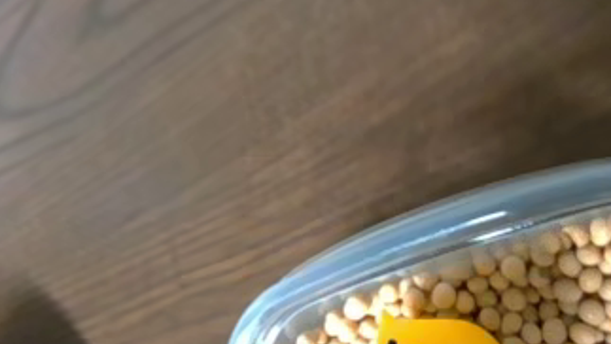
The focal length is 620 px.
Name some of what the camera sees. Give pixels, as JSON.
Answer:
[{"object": "clear container", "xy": [519, 203]}]

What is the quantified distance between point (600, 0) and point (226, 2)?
168 mm

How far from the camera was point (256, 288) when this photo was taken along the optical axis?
0.276 meters

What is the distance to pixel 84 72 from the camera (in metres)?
0.356

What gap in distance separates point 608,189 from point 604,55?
3.40 inches

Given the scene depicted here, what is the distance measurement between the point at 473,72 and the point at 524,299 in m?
0.093

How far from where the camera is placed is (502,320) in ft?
0.538

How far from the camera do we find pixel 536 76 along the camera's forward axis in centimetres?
20.8

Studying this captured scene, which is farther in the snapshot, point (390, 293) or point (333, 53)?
point (333, 53)

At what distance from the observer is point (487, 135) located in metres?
0.217

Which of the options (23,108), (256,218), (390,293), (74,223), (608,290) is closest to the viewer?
(608,290)

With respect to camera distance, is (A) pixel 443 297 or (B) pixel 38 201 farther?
(B) pixel 38 201

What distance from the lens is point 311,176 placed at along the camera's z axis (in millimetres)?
261

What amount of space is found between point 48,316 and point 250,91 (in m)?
0.192

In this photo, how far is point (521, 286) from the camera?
0.163 meters

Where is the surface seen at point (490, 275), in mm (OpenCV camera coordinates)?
(51, 28, 164)

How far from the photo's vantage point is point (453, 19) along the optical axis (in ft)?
0.747

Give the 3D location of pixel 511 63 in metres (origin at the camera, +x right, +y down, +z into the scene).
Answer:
(0.074, -0.039, 0.213)
